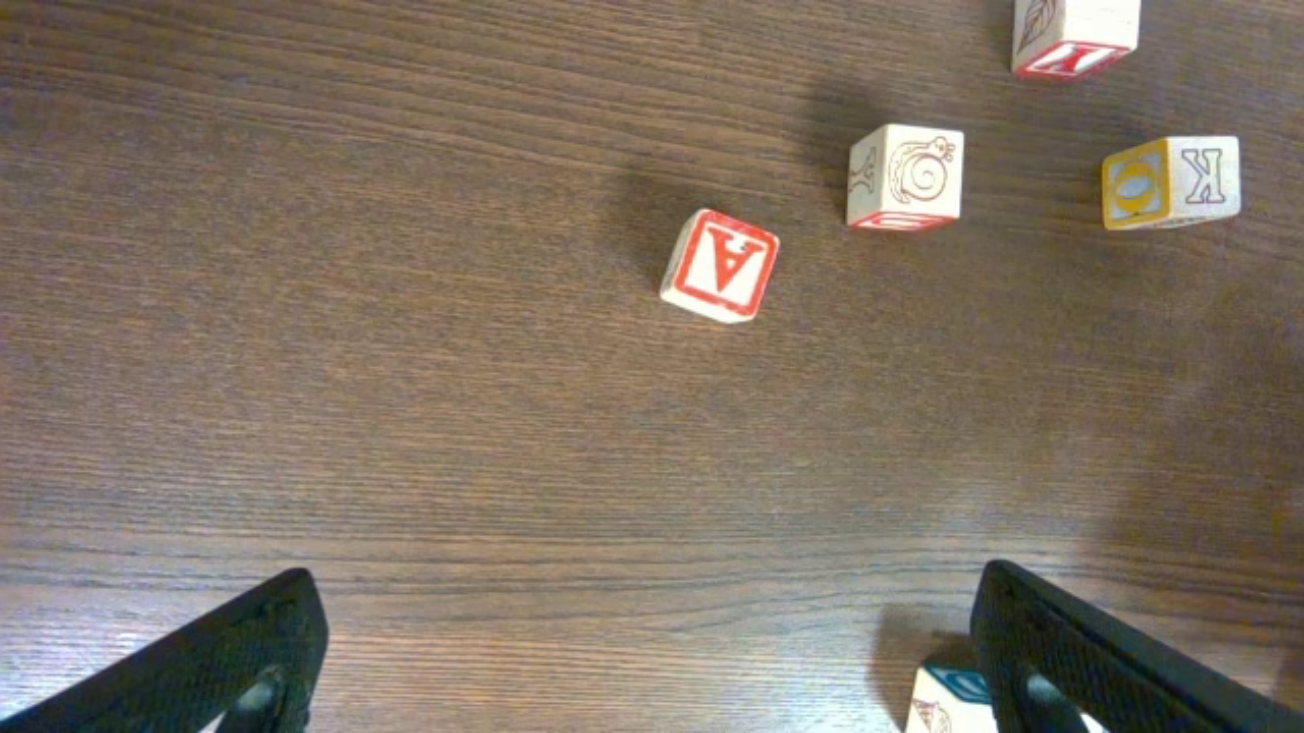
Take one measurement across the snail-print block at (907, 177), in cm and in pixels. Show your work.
Physical size ≈ 3.8 cm
Opposite edges: (850, 175), (960, 180)
Size in the image = √((960 - 850)² + (180 - 175)²) = 110 px
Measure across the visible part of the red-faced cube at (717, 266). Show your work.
Physical size ≈ 3.2 cm
Opposite edges: (676, 251), (764, 283)
Size in the image = √((764 - 676)² + (283 - 251)²) = 94 px
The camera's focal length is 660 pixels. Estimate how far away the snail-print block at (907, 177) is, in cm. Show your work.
Depth = focal length · physical size / size in the image = 660 · 3.8 / 110 = 22.8 cm
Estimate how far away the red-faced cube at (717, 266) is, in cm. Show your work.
Depth = focal length · physical size / size in the image = 660 · 3.2 / 94 = 22.5 cm
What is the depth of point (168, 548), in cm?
22.9
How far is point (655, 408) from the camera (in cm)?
25.3
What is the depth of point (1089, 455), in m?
0.278
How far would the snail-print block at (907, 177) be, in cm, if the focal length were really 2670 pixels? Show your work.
Depth = focal length · physical size / size in the image = 2670 · 3.8 / 110 = 92.2 cm
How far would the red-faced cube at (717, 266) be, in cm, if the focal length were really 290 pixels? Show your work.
Depth = focal length · physical size / size in the image = 290 · 3.2 / 94 = 9.9 cm
